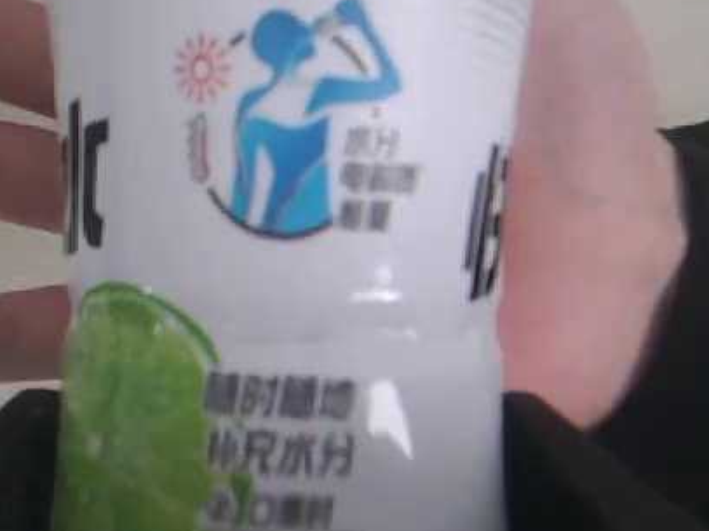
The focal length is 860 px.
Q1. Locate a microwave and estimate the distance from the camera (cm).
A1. I don't see the microwave anywhere in the frame.

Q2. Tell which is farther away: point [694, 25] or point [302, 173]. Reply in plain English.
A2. Point [694, 25] is further away.

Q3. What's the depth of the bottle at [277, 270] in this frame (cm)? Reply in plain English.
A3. 8.3 centimeters, roughly.

